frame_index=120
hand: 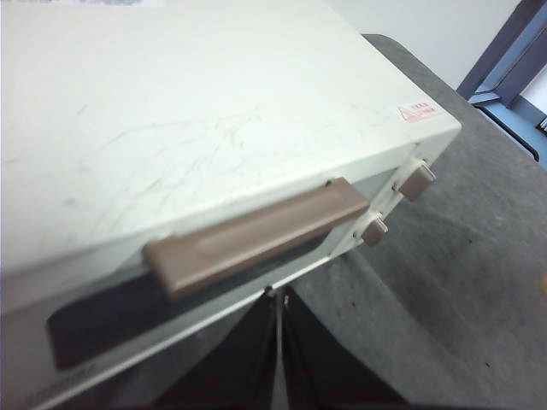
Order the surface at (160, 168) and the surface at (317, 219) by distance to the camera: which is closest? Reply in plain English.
The surface at (160, 168), by the look of it.
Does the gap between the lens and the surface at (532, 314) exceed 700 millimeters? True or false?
false
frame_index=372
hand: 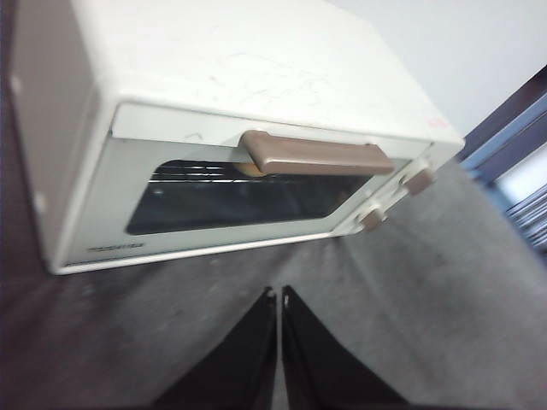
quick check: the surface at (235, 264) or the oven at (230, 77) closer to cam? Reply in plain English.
It's the oven at (230, 77).
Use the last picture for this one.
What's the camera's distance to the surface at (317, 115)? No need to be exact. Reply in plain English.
Estimated at 262 millimeters.
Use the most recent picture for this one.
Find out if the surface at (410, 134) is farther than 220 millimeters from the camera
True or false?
true
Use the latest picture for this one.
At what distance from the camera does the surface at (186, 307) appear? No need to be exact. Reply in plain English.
Looks like 355 millimeters.
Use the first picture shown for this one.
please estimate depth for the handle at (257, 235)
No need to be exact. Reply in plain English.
Depth: 195 millimeters.
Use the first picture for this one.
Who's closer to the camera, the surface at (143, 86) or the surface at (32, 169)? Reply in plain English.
That would be the surface at (32, 169).
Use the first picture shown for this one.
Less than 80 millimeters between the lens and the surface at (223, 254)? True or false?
false
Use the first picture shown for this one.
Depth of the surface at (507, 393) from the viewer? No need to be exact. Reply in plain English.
420 millimeters or so.
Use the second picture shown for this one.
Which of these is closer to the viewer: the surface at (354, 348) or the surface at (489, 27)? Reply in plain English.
The surface at (354, 348) is nearer.
